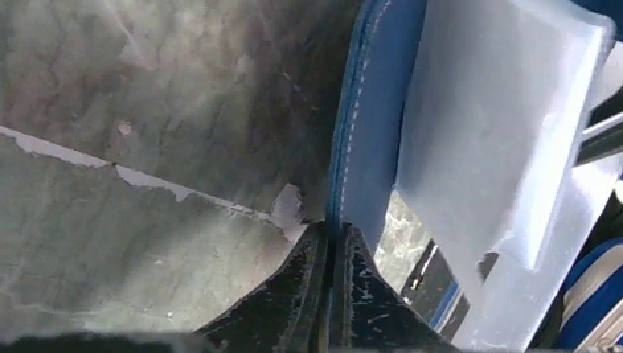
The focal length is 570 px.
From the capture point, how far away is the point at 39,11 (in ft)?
0.316

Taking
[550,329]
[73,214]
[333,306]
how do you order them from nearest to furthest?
[333,306]
[73,214]
[550,329]

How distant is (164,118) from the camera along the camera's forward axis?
0.125 m

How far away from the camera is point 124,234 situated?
0.432 ft

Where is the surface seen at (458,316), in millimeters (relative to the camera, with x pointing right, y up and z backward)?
(97, -92, -370)

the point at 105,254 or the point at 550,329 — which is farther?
the point at 550,329

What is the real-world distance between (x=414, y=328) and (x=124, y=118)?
72 millimetres

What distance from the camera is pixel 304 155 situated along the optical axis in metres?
0.170

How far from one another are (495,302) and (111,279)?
38.0 centimetres

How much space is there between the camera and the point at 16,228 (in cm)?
11.1

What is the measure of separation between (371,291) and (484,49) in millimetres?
77

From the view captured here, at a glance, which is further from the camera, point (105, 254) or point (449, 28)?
point (449, 28)

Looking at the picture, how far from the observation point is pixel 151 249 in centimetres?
14.0

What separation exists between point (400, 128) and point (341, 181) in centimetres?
5.4

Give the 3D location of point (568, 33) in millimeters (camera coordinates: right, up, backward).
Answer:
(54, 30, -116)

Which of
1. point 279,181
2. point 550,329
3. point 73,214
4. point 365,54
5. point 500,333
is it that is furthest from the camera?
point 550,329

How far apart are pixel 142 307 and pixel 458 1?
0.113 metres

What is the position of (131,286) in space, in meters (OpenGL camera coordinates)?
(-0.042, -0.026, -0.140)

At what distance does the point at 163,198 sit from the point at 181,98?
2.5 cm

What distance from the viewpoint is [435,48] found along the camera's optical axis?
0.164m

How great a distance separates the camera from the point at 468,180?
16.5cm

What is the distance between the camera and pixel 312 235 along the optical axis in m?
0.131
